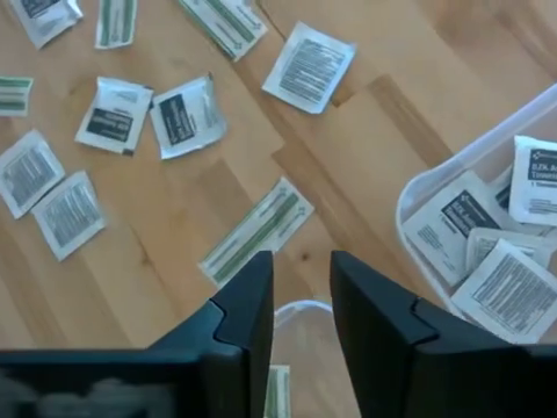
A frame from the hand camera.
Prompt: Now determine: the tub at pixel column 414, row 199 or pixel column 4, row 232, which is farther from the camera?
Response: pixel column 4, row 232

Prompt: Now determine: pixel column 72, row 145 or pixel column 298, row 292, which is farther from the camera?
Response: pixel column 72, row 145

Prompt: What's the depth of pixel column 549, row 328 in this frame? Give it in mm.
Response: 231

Prompt: How distant is the tub at pixel column 414, row 199 from pixel column 549, row 328? Give it in mm.
Response: 111

Prompt: What's the z-distance of pixel column 353, row 146 from the camera? Give it in mm.
Response: 264

